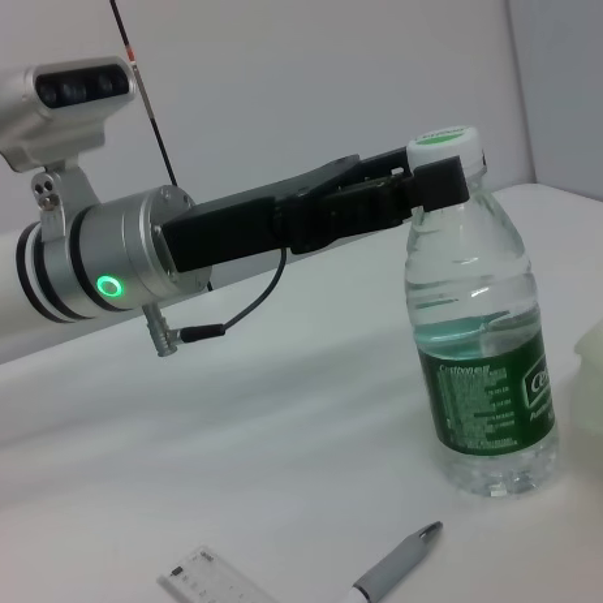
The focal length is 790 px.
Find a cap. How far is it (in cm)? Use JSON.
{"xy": [443, 143], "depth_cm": 33.2}
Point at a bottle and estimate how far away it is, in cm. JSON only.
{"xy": [469, 283], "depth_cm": 35.1}
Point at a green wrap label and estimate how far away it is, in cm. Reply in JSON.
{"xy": [490, 403], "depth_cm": 36.5}
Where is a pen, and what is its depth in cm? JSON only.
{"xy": [377, 582], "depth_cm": 35.0}
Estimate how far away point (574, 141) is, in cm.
74.3
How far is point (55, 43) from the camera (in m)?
0.688
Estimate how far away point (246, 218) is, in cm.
36.0
